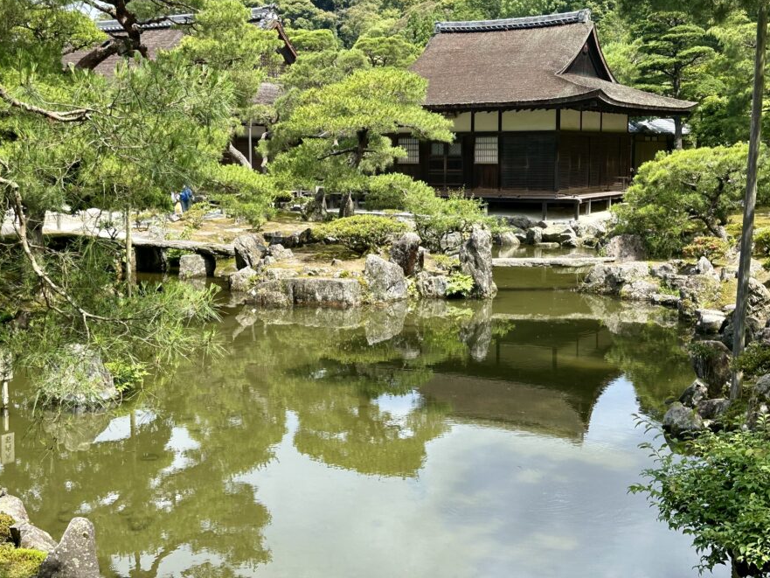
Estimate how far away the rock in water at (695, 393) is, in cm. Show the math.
Endpoints: (682, 404), (704, 383)
True span ~ 29.0 cm
Span in the image = sqrt((704 - 682)**2 + (404 - 383)**2) = 30 px
Focal length ~ 790 px
Depth = focal length * true span / span in the image = 790 * 29.0 / 30 = 763.7 cm
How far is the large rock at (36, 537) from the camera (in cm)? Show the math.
Endpoints: (10, 534), (56, 542)
True span ~ 30.4 cm
Span in the image = sqrt((56 - 10)**2 + (542 - 534)**2) = 47 px
Depth = focal length * true span / span in the image = 790 * 30.4 / 47 = 511.0 cm
